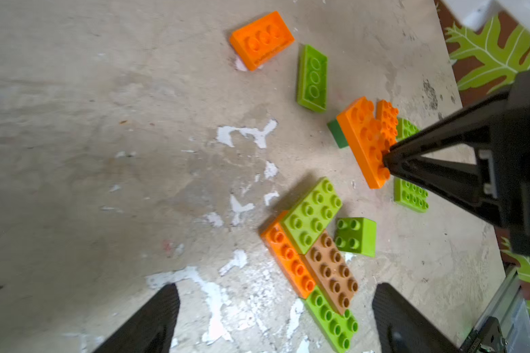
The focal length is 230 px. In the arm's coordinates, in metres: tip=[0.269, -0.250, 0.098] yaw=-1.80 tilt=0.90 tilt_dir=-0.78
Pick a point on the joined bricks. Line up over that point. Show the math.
Joined bricks: at (311, 214)
Spot straight below the gripper: (214, 270)
Error right in the picture ~ 0.073 m
Error up in the picture ~ 0.038 m
Picture right, in the arm's axes = (cos(yaw), sin(yaw)) = (cos(-1.80), sin(-1.80)) = (-0.227, -0.974)
Picture up, in the arm's axes = (-sin(yaw), cos(yaw)) = (0.974, -0.227)
Move = error right * picture right + error up * picture up = 0.073 * (-0.227, -0.974) + 0.038 * (0.974, -0.227) = (0.020, -0.080) m
Target = tip + move = (0.269, -0.250) + (0.020, -0.080) = (0.289, -0.330) m
Distance to move = sqrt(0.020**2 + (-0.080)**2) = 0.082 m
Lined up to begin with (within 0.02 m)? 0.082 >= 0.02, so no
